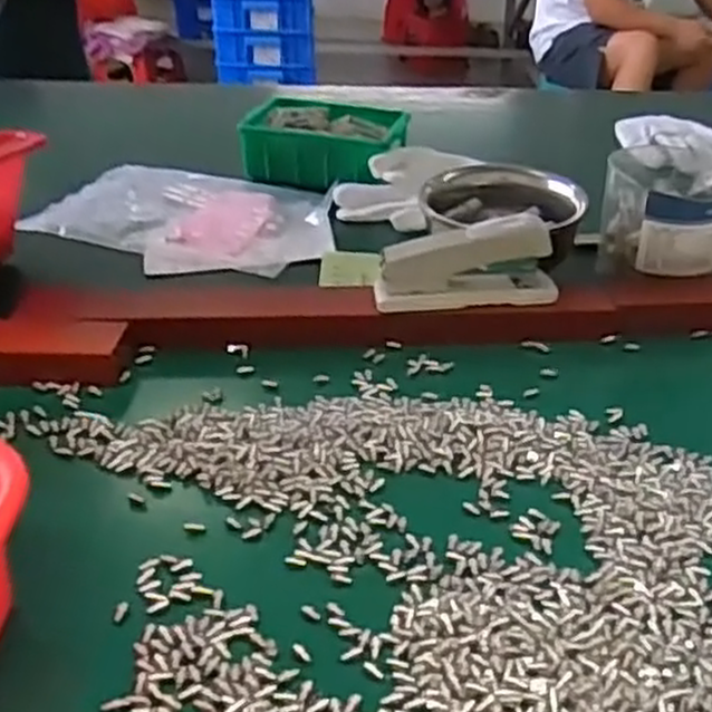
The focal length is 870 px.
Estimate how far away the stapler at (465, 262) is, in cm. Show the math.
Endpoints: (379, 266), (549, 256)
Actual size ≈ 11.6 cm
Size in the image = √((549 - 379)² + (266 - 256)²) = 170 px
Depth = focal length × actual size / size in the image = 870 × 11.6 / 170 = 59.4 cm
